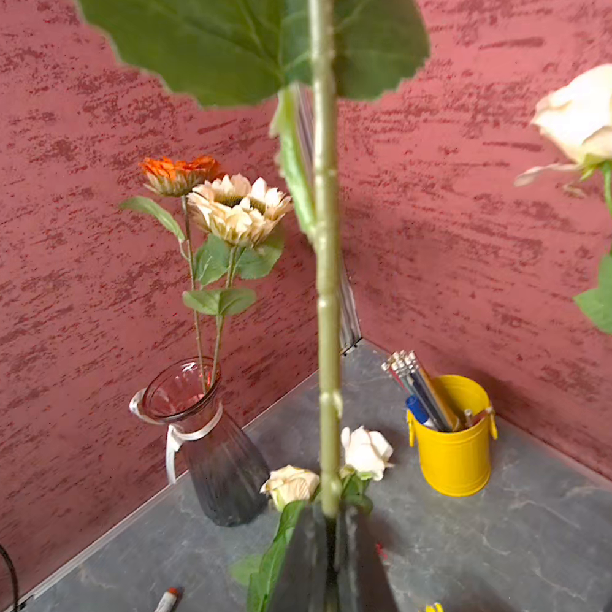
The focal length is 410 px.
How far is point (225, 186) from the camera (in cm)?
39.1
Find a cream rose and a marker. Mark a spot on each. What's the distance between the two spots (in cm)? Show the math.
Cream rose: at (589, 118), depth ≈ 26.2 cm
Marker: at (168, 601), depth ≈ 50.4 cm
Offset in the image plane ≈ 57.9 cm
Depth offset = 50.4 - 26.2 = 24.2 cm
Distance = sqrt(offset in the image plane^2 + depth offset^2) = sqrt(57.9^2 + 24.2^2) = 62.8 cm
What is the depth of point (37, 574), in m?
0.625
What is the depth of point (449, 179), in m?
0.505
